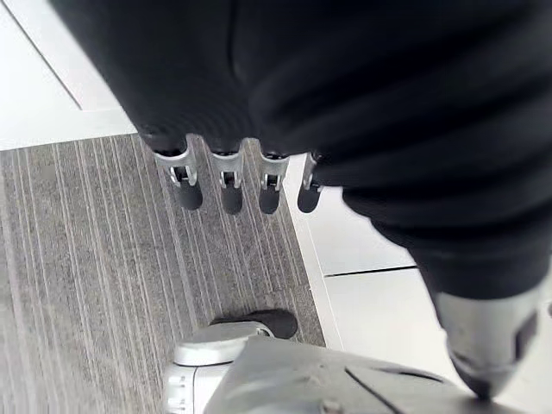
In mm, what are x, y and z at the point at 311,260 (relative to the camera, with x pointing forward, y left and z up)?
(558, -58, -100)

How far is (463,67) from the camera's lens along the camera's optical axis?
43mm

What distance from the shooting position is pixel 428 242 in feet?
0.230

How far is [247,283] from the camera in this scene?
576 mm

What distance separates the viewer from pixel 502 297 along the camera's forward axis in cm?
6.9

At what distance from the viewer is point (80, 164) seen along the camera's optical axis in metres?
0.532

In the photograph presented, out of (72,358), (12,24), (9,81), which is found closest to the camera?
(12,24)

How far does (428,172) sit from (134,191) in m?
0.598

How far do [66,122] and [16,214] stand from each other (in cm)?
20.4

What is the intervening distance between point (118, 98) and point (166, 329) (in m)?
0.562

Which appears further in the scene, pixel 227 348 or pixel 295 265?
pixel 295 265

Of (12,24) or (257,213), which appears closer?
(12,24)

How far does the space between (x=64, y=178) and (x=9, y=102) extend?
15.1 cm

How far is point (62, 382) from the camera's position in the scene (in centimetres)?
48.4

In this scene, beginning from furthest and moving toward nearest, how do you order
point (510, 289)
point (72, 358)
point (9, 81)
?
1. point (72, 358)
2. point (9, 81)
3. point (510, 289)

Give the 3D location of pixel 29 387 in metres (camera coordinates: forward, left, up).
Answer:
(0.471, 0.469, -0.320)

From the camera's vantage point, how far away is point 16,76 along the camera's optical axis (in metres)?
0.387

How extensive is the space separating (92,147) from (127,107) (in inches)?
22.89

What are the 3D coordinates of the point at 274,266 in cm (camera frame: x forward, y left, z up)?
(59.1, 2.2, -11.9)

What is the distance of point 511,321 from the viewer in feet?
0.237

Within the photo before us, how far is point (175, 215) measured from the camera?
0.558 m

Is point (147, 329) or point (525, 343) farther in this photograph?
point (147, 329)
